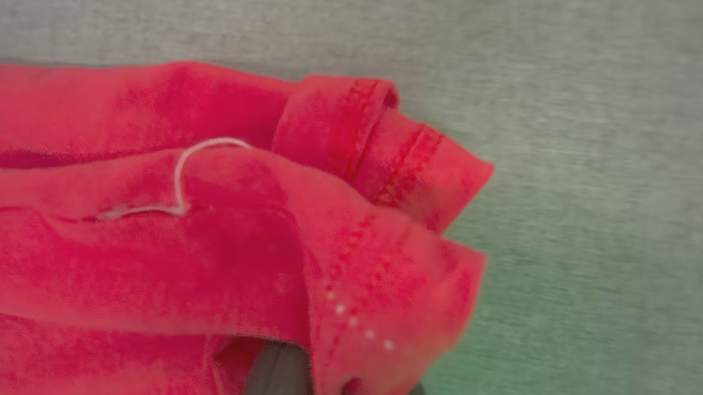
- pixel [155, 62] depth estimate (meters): 0.108
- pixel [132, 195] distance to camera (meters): 0.095
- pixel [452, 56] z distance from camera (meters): 0.105
